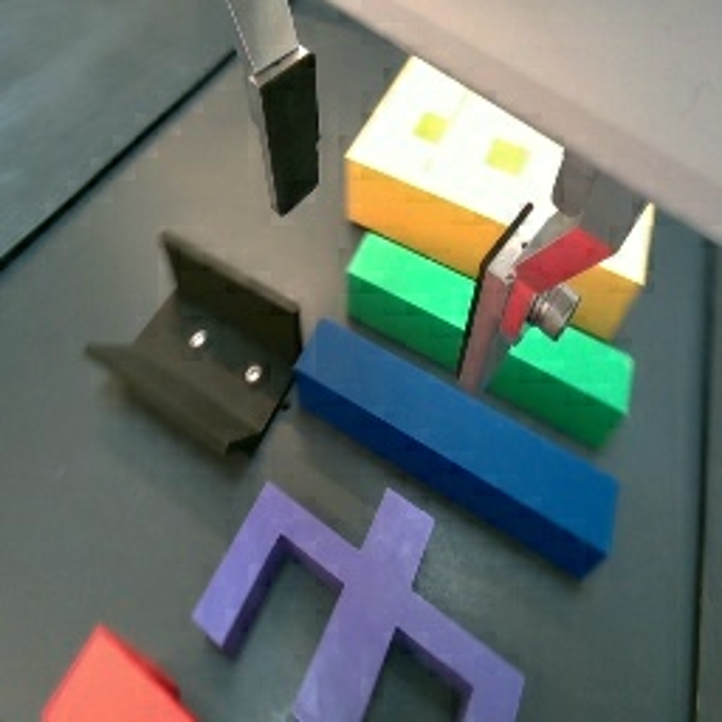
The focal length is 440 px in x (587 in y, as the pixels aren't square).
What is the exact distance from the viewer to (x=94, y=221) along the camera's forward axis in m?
0.399

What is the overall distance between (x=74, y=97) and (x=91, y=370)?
22.6 cm

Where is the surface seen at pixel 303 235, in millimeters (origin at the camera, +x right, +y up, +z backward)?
(-45, 84, -394)

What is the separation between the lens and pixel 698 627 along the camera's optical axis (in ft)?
0.826

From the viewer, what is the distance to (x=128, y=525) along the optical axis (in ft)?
0.900

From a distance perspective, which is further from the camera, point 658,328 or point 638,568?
point 658,328

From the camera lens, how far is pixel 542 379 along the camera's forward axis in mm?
291

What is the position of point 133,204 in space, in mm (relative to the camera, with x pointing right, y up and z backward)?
(-205, 110, -410)

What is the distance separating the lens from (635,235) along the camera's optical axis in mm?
320

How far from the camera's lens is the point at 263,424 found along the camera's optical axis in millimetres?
301

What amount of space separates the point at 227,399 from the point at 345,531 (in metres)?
0.109

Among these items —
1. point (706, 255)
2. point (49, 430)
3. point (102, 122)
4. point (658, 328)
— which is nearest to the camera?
point (49, 430)

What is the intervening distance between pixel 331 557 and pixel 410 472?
0.076m

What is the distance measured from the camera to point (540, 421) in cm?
31.2

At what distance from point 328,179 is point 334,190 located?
0.014 m

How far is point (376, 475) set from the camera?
0.293m

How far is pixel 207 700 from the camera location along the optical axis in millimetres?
233

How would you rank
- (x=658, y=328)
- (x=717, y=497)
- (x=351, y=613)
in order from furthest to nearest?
(x=658, y=328) → (x=717, y=497) → (x=351, y=613)

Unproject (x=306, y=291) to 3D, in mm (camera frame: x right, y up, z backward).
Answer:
(-39, 43, -364)

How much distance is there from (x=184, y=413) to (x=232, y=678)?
0.383 feet

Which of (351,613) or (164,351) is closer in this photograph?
(351,613)

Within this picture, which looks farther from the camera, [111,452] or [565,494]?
[111,452]

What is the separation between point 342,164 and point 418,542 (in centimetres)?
30.2
